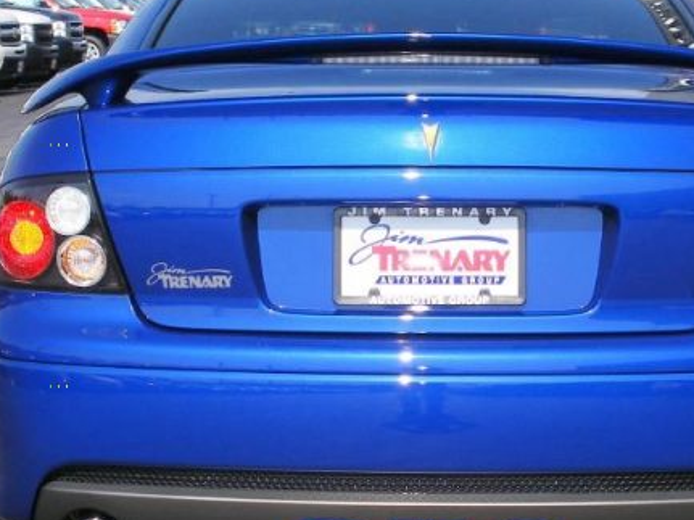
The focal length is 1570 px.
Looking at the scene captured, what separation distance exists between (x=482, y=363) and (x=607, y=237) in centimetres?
35

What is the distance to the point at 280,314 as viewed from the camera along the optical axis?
2985 millimetres

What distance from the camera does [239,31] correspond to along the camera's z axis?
161 inches

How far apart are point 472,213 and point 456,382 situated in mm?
325

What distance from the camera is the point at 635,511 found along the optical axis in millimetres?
2927

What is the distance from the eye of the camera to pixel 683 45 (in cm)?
398

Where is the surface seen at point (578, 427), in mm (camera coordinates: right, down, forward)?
(432, 312, 2902)

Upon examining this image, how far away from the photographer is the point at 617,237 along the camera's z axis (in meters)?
2.98

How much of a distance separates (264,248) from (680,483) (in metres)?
0.91

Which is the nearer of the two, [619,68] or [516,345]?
[516,345]

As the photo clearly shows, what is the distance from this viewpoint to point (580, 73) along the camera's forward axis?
336 centimetres

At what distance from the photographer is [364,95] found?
3.07 metres

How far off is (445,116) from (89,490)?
99 centimetres

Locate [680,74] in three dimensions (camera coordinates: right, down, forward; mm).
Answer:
(729, -405, 3427)

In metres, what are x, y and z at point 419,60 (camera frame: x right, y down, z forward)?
(0.16, -0.45, 3.54)

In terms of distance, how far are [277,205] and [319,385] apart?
1.18ft

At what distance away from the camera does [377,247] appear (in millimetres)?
2978

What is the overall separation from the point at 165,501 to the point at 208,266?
1.49 feet

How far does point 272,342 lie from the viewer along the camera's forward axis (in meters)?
2.97
